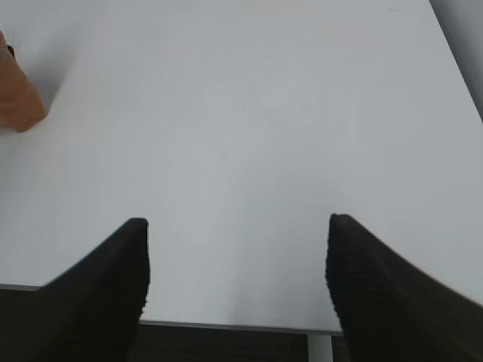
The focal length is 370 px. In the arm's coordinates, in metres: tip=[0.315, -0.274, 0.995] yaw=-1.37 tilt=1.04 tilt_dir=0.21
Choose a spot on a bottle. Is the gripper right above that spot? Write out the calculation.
Bottle: at (23, 109)
Going straight down, the gripper lands at: (242, 357)
Offset right in the picture ≈ -0.232 m
Offset up in the picture ≈ 0.240 m
Picture right, in the arm's axes = (cos(yaw), sin(yaw)) = (cos(-1.37), sin(-1.37)) = (0.199, -0.980)
Picture up, in the arm's axes = (-sin(yaw), cos(yaw)) = (0.980, 0.199)
Move = offset right * picture right + offset up * picture up = -0.232 * (0.199, -0.980) + 0.240 * (0.980, 0.199) = (0.189, 0.275) m
Goal = tip + move = (0.315, -0.274) + (0.189, 0.275) = (0.504, 0.001) m
Length of the move = sqrt(0.189^2 + 0.275^2) = 0.334 m
Lined up (within 0.02 m)? 0.334 >= 0.02, so no
